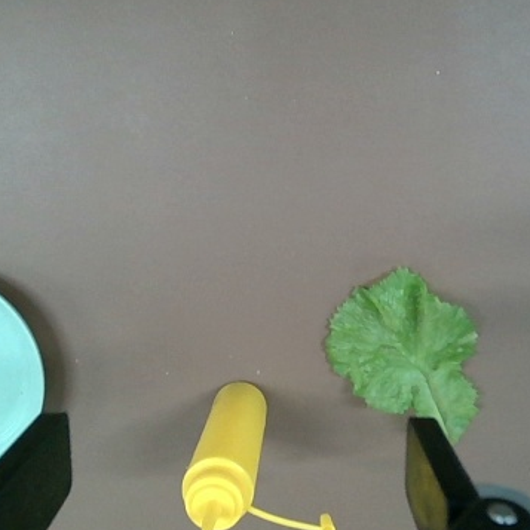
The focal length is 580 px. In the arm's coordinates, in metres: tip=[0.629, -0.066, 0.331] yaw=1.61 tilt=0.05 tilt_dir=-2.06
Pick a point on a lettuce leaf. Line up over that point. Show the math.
Lettuce leaf: at (401, 343)
Where the gripper would land: (281, 254)
Error right in the image ≈ 0.101 m
Error up in the image ≈ -0.076 m
Image right, in the arm's axes = (cos(yaw), sin(yaw)) = (cos(1.61), sin(1.61)) = (-0.039, 0.999)
Image up, in the arm's axes = (-sin(yaw), cos(yaw)) = (-0.999, -0.039)
Move = error right × image right + error up × image up = 0.101 × (-0.039, 0.999) + (-0.076) × (-0.999, -0.039) = (0.072, 0.104) m
Goal = tip + move = (0.629, -0.066) + (0.072, 0.104) = (0.701, 0.038) m
Length of the move = √(0.072² + 0.104²) = 0.126 m
Lined up to begin with (within 0.02 m)? 0.126 ≥ 0.02, so no
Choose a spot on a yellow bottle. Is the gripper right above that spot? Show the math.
Yellow bottle: at (220, 478)
Where the gripper would land: (281, 254)
Error right in the image ≈ -0.036 m
Error up in the image ≈ -0.123 m
Image right, in the arm's axes = (cos(yaw), sin(yaw)) = (cos(1.61), sin(1.61)) = (-0.039, 0.999)
Image up, in the arm's axes = (-sin(yaw), cos(yaw)) = (-0.999, -0.039)
Move = error right × image right + error up × image up = -0.036 × (-0.039, 0.999) + (-0.123) × (-0.999, -0.039) = (0.124, -0.031) m
Goal = tip + move = (0.629, -0.066) + (0.124, -0.031) = (0.753, -0.097) m
Length of the move = √(0.124² + (-0.031)²) = 0.128 m
Lined up (within 0.02 m)? 0.128 ≥ 0.02, so no
